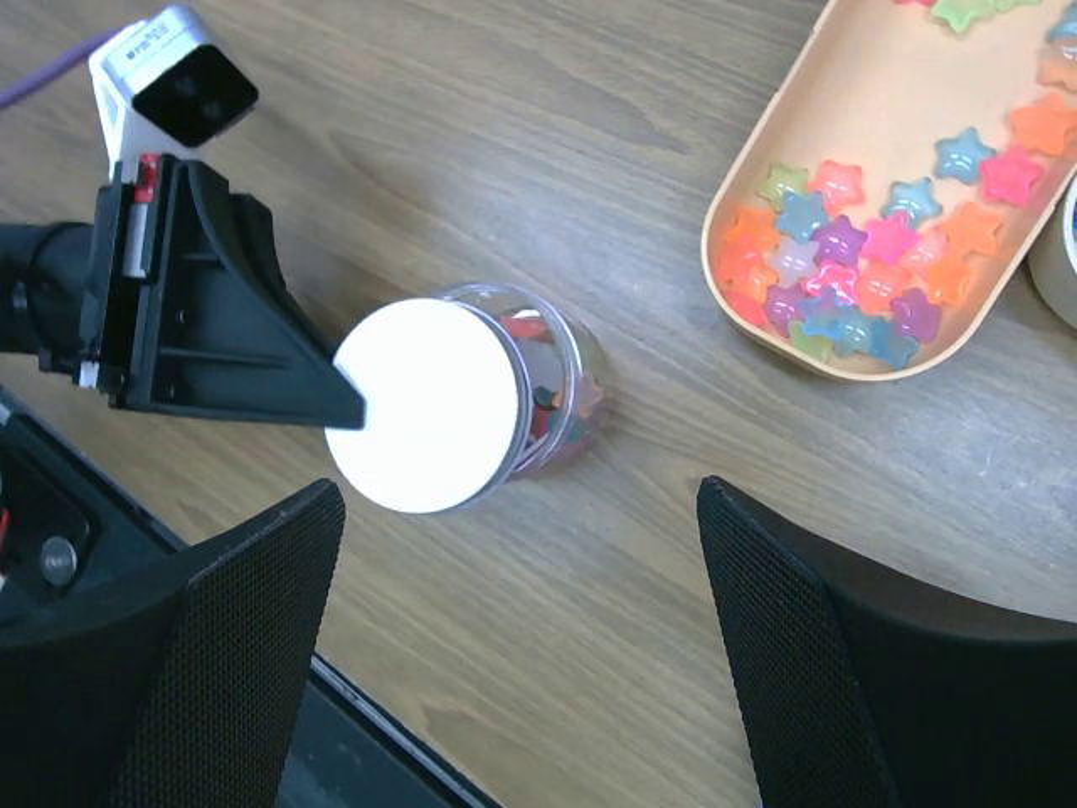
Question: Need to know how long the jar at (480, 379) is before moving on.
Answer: I'd guess 12 cm.

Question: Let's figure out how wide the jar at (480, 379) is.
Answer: Roughly 7 cm.

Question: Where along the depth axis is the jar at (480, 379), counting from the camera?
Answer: Close to 24 cm.

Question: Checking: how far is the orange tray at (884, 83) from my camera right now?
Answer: Around 27 cm.

